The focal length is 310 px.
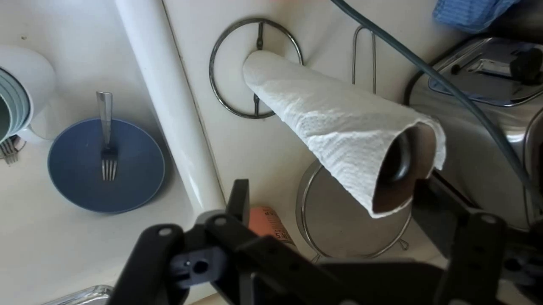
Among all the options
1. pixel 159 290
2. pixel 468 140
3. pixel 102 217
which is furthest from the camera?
pixel 102 217

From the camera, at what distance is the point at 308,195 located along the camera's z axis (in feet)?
1.500

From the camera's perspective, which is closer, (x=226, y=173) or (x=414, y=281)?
(x=414, y=281)

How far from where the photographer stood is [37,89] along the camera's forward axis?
389 mm

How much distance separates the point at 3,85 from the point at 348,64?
0.404 metres

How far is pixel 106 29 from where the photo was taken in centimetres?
47.7

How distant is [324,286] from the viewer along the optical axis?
75 mm

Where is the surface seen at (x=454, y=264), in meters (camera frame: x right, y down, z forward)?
(0.049, 0.030, 0.085)

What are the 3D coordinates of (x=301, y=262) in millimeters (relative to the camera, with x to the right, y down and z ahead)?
(8, 30, 87)

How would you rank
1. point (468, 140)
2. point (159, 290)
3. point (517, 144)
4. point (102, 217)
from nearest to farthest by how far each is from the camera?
1. point (159, 290)
2. point (517, 144)
3. point (468, 140)
4. point (102, 217)

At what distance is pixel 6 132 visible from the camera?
0.332 meters

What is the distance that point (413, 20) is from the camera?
44.3 cm

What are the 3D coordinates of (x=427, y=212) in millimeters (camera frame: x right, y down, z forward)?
(72, 27, 146)

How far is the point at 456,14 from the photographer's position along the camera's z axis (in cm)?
43.5

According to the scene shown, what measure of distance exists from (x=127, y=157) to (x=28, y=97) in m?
0.191

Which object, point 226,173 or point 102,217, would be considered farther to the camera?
point 102,217

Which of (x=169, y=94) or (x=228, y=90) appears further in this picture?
(x=228, y=90)

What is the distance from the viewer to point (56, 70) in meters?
0.478

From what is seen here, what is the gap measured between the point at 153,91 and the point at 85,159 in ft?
0.819

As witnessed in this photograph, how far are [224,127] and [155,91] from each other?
95 millimetres

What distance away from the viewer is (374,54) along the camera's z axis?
17.22 inches

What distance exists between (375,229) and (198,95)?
1.189 feet

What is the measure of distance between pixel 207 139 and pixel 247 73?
0.104 meters
